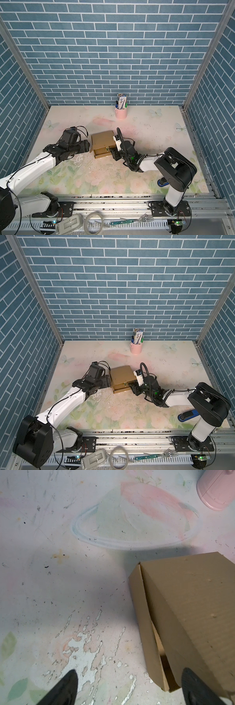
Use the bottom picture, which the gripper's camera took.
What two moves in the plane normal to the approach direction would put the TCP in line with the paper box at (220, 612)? right 0.111 m, up 0.003 m
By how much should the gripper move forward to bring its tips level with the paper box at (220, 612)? 0.071 m
